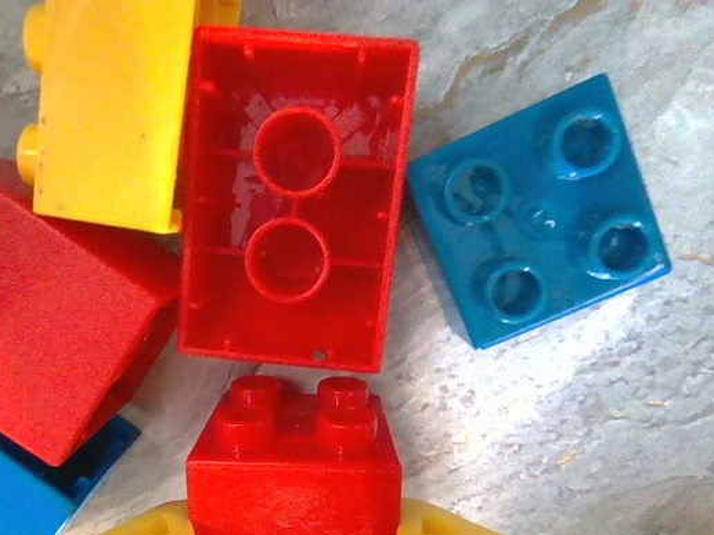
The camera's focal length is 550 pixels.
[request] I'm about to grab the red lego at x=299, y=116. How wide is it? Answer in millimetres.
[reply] 31 mm
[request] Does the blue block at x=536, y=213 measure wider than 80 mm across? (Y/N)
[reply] N
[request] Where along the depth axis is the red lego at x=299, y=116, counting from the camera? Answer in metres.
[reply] 0.08 m
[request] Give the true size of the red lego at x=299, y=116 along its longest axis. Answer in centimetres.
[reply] 5 cm
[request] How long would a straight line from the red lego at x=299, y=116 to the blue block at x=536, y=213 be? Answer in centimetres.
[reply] 4 cm
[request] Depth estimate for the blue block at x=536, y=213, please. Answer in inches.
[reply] 3 in
